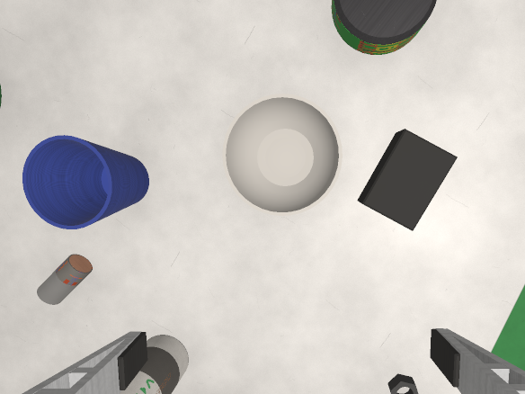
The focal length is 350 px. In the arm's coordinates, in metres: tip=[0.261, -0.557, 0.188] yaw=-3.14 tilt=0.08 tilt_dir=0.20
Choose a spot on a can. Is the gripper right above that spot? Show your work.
Can: pixel (147, 388)
Spot straight below the gripper: (303, 237)
Offset right in the picture ~ -0.129 m
Offset up in the picture ~ -0.113 m
Picture right, in the arm's axes = (cos(yaw), sin(yaw)) = (cos(-3.14), sin(-3.14)) = (-1.000, -0.002)
Picture up, in the arm's axes = (-sin(yaw), cos(yaw)) = (0.002, -1.000)
Move = offset right * picture right + offset up * picture up = -0.129 * (-1.000, -0.002) + (-0.113) * (0.002, -1.000) = (0.129, 0.113) m
Goal = tip + move = (0.261, -0.557) + (0.129, 0.113) = (0.390, -0.444) m
Distance to move = sqrt(0.129**2 + 0.113**2) = 0.171 m
Lined up (within 0.02 m)? 0.171 >= 0.02, so no
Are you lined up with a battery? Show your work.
Battery: pixel (64, 279)
Spot straight below the gripper: (303, 237)
Offset right in the picture ~ -0.237 m
Offset up in the picture ~ -0.038 m
Picture right, in the arm's axes = (cos(yaw), sin(yaw)) = (cos(-3.14), sin(-3.14)) = (-1.000, -0.002)
Picture up, in the arm's axes = (-sin(yaw), cos(yaw)) = (0.002, -1.000)
Move = offset right * picture right + offset up * picture up = -0.237 * (-1.000, -0.002) + (-0.038) * (0.002, -1.000) = (0.237, 0.038) m
Goal = tip + move = (0.261, -0.557) + (0.237, 0.038) = (0.498, -0.519) m
Distance to move = sqrt(0.237**2 + 0.038**2) = 0.240 m
Lined up (within 0.02 m)? 0.240 >= 0.02, so no
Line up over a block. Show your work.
Block: pixel (406, 178)
Spot straight below the gripper: (303, 237)
Offset right in the picture ~ 0.089 m
Offset up in the picture ~ 0.059 m
Picture right, in the arm's axes = (cos(yaw), sin(yaw)) = (cos(-3.14), sin(-3.14)) = (-1.000, -0.002)
Picture up, in the arm's axes = (-sin(yaw), cos(yaw)) = (0.002, -1.000)
Move = offset right * picture right + offset up * picture up = 0.089 * (-1.000, -0.002) + 0.059 * (0.002, -1.000) = (-0.089, -0.059) m
Goal = tip + move = (0.261, -0.557) + (-0.089, -0.059) = (0.172, -0.616) m
Distance to move = sqrt((-0.089)**2 + (-0.059)**2) = 0.107 m
Already lined up (within 0.02 m)? 0.107 >= 0.02, so no
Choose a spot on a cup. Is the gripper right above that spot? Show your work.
Cup: pixel (81, 181)
Spot straight below the gripper: (303, 237)
Offset right in the picture ~ -0.208 m
Offset up in the picture ~ 0.058 m
Picture right, in the arm's axes = (cos(yaw), sin(yaw)) = (cos(-3.14), sin(-3.14)) = (-1.000, -0.002)
Picture up, in the arm's axes = (-sin(yaw), cos(yaw)) = (0.002, -1.000)
Move = offset right * picture right + offset up * picture up = -0.208 * (-1.000, -0.002) + 0.058 * (0.002, -1.000) = (0.208, -0.058) m
Goal = tip + move = (0.261, -0.557) + (0.208, -0.058) = (0.469, -0.615) m
Distance to move = sqrt(0.208**2 + (-0.058)**2) = 0.216 m
Lined up (within 0.02 m)? 0.216 >= 0.02, so no
